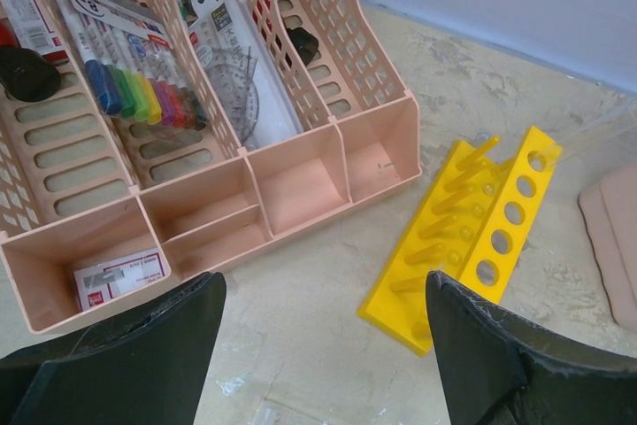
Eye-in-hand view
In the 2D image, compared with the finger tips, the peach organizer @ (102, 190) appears higher.
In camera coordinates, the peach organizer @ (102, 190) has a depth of 34 centimeters.
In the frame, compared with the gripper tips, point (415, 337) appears lower.
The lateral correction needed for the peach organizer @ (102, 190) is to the left.
